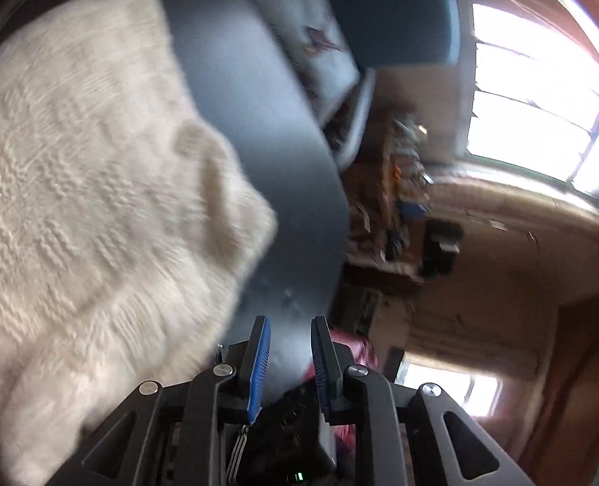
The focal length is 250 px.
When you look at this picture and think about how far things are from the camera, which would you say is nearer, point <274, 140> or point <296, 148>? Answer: point <274, 140>
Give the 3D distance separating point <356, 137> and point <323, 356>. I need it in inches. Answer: 27.3
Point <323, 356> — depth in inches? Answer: 3.4
